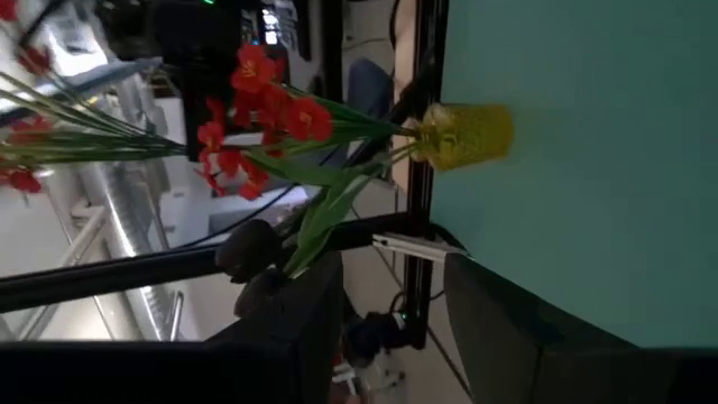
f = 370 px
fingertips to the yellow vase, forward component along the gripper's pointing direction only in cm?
approx. 26.3 centimeters
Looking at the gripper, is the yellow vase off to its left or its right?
right
